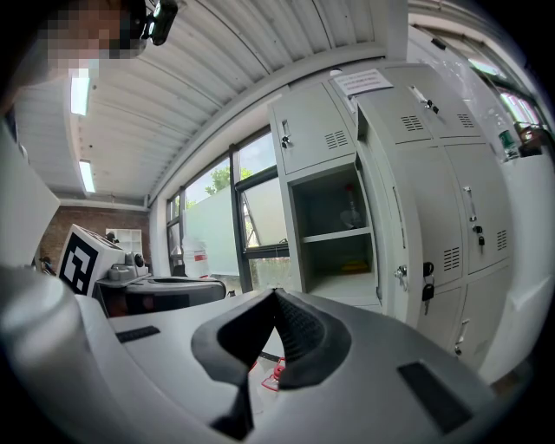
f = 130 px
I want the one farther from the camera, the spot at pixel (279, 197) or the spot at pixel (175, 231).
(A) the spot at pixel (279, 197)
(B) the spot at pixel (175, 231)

B

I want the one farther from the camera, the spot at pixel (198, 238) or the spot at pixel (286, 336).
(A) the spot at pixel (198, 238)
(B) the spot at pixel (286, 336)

A

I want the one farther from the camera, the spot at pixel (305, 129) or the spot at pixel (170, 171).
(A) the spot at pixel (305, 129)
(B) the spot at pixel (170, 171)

B

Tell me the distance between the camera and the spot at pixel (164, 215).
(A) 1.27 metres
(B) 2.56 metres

B

